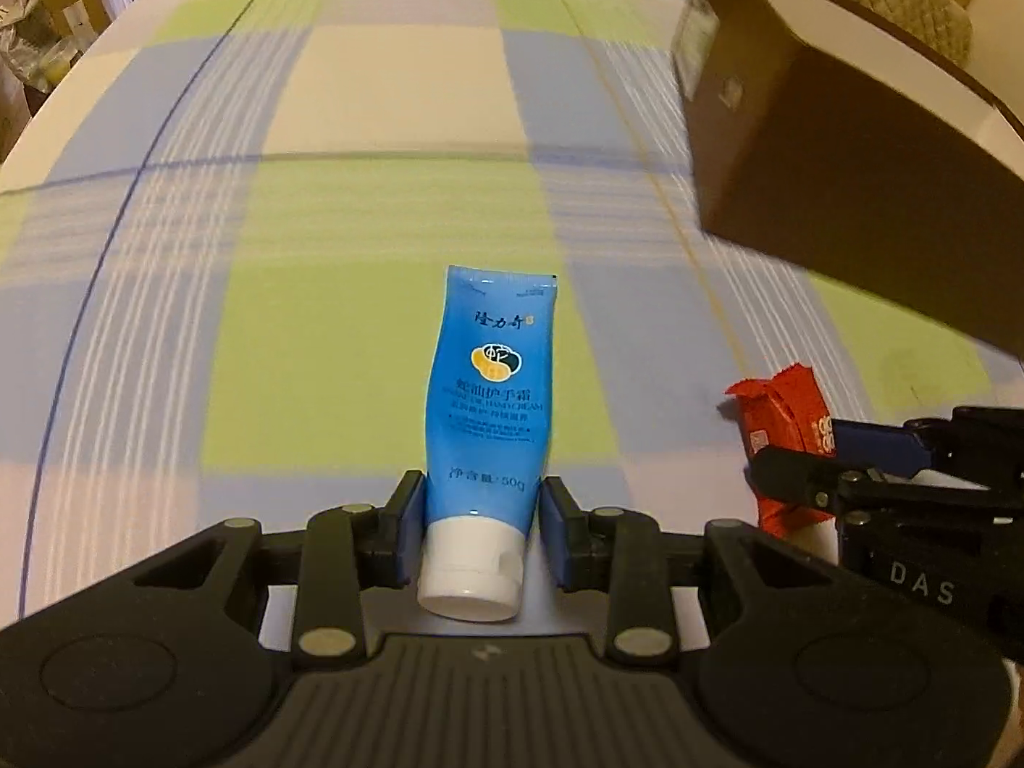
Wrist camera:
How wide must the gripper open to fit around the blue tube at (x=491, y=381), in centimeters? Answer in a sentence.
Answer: The physical width of the blue tube at (x=491, y=381) comes out to 3.7 centimeters.
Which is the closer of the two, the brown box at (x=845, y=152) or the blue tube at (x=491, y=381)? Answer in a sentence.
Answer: Looking at the brown box at (x=845, y=152) and the blue tube at (x=491, y=381), the camera sits closer to the blue tube.
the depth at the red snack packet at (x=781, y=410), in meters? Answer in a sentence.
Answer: The depth of the red snack packet at (x=781, y=410) is 0.176 meters.
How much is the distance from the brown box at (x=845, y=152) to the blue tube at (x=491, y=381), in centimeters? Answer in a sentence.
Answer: distance from the brown box at (x=845, y=152) to the blue tube at (x=491, y=381) is roughly 19.6 centimeters
